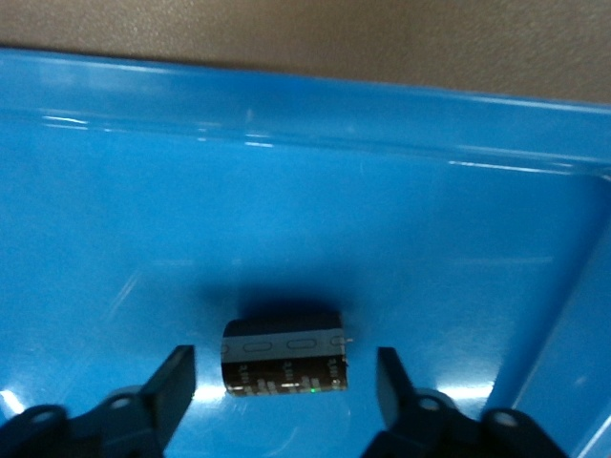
**Give me a length estimate for the capacitor @ [285, 359]. [cm] Tell me briefly.**
About 4.6 cm, I think.

**How far from the camera would you say the blue tray @ [287, 191] is? [cm] Tell me briefly.**
13.1 cm from the camera.

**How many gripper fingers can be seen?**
There are two gripper fingers in view.

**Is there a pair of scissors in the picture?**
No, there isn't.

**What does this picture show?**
A dark cylindrical capacitor with a pale stripe lies in a blue tray between two black gripper fingers.

**Test: the capacitor @ [285, 359] width greater than 1 cm? Write 1 for yes and 0 for no.**
1

